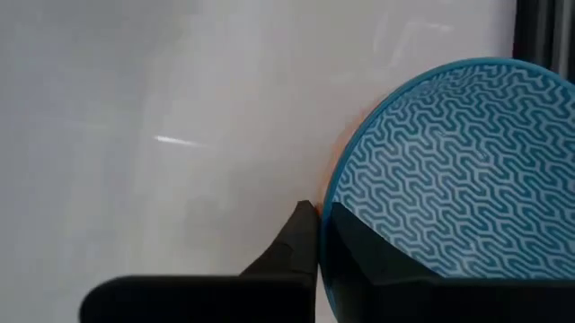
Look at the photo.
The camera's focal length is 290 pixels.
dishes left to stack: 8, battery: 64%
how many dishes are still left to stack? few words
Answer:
8 dishes
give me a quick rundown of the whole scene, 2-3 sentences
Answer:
A dark gripper is at the rim of a round blue dish with a pale wavy pattern, on the right side of the view. A bit of an orange-pink edge shows behind the dish's rim. The rest is mostly a plain pale surface with some light reflections, plus something dark in the top right corner.
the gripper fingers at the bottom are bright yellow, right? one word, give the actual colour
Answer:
Black
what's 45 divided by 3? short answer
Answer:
It's 15
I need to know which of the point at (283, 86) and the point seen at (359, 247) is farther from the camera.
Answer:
point at (283, 86)
